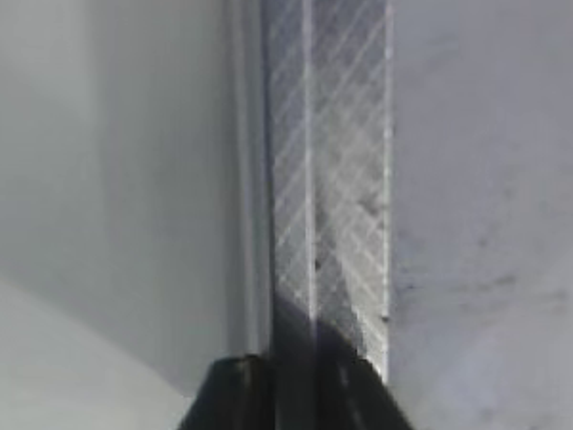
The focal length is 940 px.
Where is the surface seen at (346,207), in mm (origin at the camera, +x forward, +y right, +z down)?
(110, 7, -1)

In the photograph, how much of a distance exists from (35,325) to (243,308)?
0.026 meters

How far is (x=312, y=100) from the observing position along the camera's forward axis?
0.104 metres

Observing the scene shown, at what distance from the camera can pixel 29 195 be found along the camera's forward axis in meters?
0.108

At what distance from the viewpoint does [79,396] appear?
0.120 meters

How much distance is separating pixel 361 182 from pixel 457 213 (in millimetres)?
14

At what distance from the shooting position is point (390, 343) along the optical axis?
0.119 meters

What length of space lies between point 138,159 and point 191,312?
0.072ft

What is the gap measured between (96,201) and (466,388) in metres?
0.054

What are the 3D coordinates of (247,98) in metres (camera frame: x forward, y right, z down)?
(0.106, -0.004, -0.013)

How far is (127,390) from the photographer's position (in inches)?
4.79

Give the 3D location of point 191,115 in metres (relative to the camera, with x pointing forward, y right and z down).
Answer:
(0.110, -0.011, -0.012)

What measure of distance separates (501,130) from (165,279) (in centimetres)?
4.5

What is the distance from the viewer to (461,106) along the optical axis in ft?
0.358

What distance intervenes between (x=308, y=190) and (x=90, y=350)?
0.115 ft

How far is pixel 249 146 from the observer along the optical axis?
4.28 inches

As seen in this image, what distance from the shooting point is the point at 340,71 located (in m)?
0.103

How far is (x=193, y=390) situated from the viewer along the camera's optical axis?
125 millimetres
